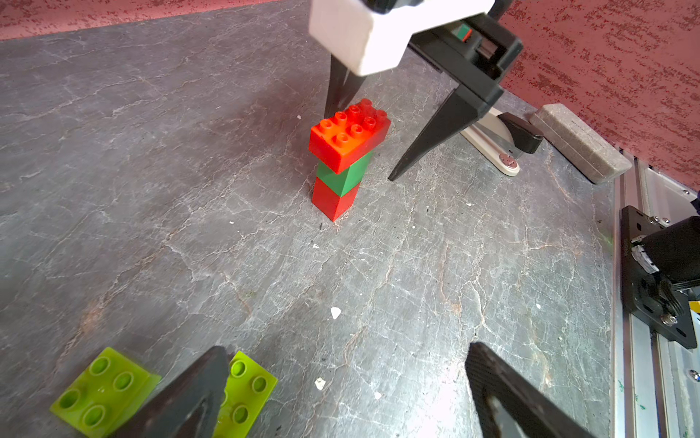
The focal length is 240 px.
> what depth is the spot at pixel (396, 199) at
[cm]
It's about 29.2 centimetres away.
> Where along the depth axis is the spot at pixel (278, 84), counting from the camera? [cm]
Around 36.0 centimetres.
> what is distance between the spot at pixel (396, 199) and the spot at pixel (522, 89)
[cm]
Estimated: 50.6 centimetres.
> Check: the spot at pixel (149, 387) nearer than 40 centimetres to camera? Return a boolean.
true
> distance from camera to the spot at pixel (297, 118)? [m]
The depth is 0.330 metres.
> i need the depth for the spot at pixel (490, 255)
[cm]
Its depth is about 28.0 centimetres.
